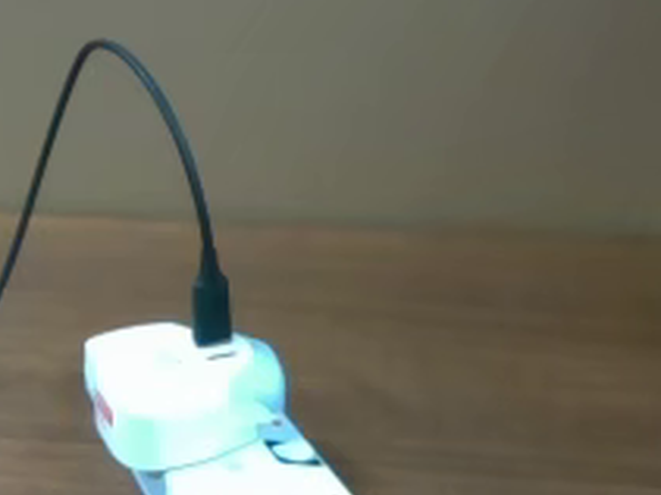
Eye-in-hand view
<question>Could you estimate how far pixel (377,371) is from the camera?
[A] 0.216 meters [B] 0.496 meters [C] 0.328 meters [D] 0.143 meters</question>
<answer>[B]</answer>
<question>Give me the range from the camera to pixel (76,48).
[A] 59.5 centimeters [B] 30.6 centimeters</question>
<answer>[A]</answer>
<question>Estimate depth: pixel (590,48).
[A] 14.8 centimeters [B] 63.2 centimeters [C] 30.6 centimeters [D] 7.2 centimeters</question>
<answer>[B]</answer>
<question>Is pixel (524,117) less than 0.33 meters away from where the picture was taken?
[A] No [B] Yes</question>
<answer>[A]</answer>
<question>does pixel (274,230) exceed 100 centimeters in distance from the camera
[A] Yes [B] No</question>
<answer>[B]</answer>
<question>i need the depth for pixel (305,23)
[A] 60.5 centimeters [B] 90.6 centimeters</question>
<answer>[A]</answer>
